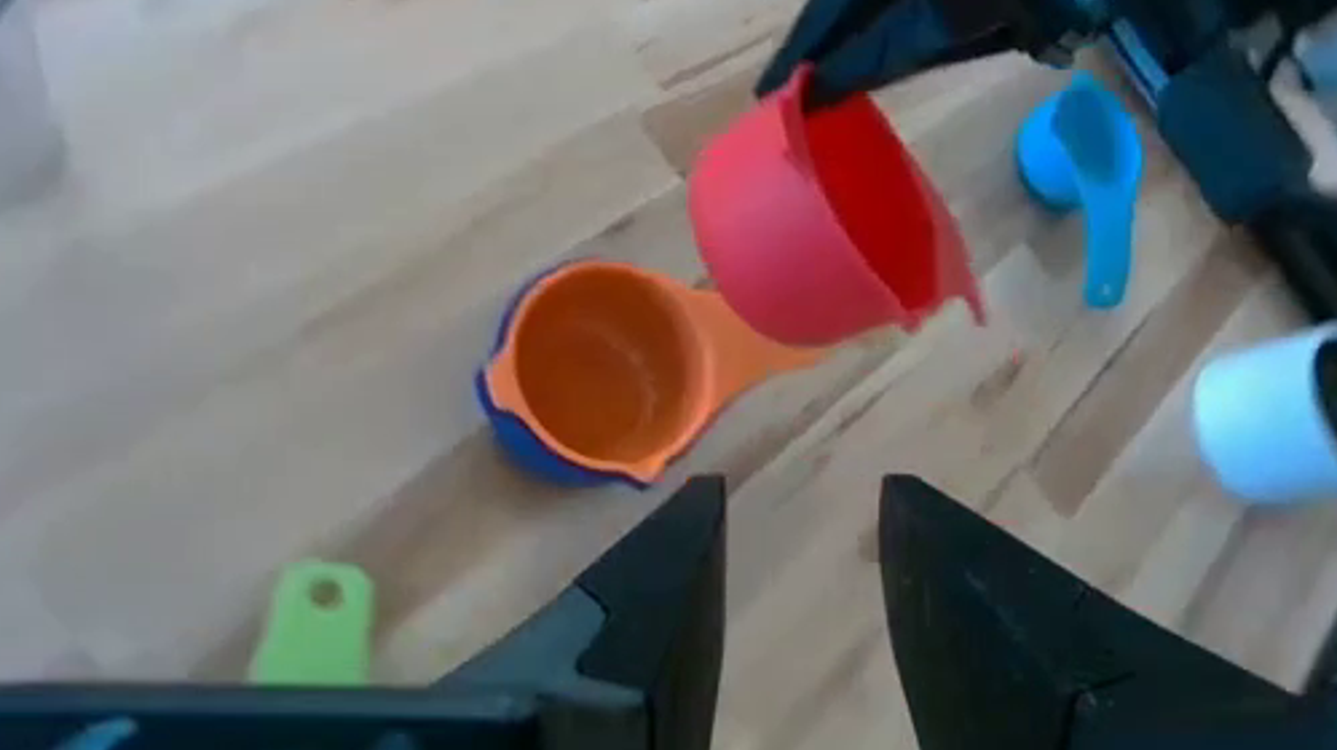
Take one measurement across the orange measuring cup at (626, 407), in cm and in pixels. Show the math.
True size ≈ 8.5 cm
Edge pixels: (589, 483), (687, 287)
Size in the image = √((687 − 589)² + (483 − 287)²) = 219 px
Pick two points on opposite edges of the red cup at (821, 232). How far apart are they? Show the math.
True size ≈ 6.5 cm
Edge pixels: (743, 117), (883, 323)
Size in the image = √((883 − 743)² + (323 − 117)²) = 249 px
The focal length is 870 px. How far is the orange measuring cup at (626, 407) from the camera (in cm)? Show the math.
Distance from the camera = focal length × true size / size in the image = 870 × 8.5 / 219 = 33.8 cm
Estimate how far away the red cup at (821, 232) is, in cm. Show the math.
Distance from the camera = focal length × true size / size in the image = 870 × 6.5 / 249 = 22.7 cm
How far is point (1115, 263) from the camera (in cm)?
50.1
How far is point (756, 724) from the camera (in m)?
0.368
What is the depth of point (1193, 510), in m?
0.524
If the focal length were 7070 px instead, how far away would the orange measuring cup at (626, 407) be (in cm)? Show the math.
Distance from the camera = focal length × true size / size in the image = 7070 × 8.5 / 219 = 274.4 cm
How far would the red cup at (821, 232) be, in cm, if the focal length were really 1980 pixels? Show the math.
Distance from the camera = focal length × true size / size in the image = 1980 × 6.5 / 249 = 51.7 cm
